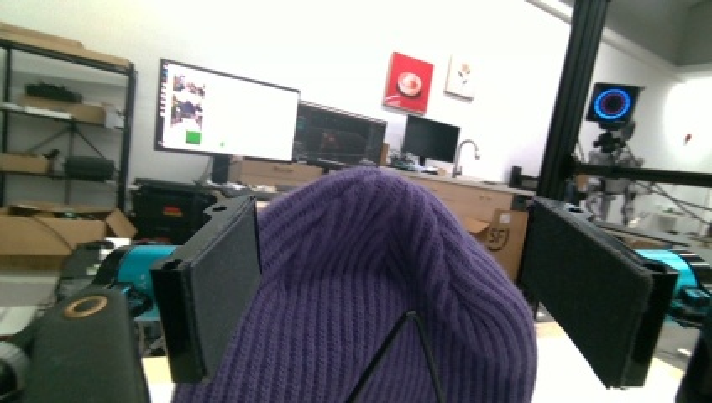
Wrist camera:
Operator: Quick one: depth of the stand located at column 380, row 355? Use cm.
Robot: 15.4 cm.
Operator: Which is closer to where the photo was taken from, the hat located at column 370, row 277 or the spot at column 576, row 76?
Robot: The hat located at column 370, row 277.
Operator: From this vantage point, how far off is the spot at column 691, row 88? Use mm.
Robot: 5403 mm.
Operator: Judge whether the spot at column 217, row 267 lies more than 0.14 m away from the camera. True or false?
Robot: False.
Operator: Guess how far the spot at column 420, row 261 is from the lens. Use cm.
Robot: 17.2 cm.
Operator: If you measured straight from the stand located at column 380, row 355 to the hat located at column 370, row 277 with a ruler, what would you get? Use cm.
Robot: 3.9 cm.
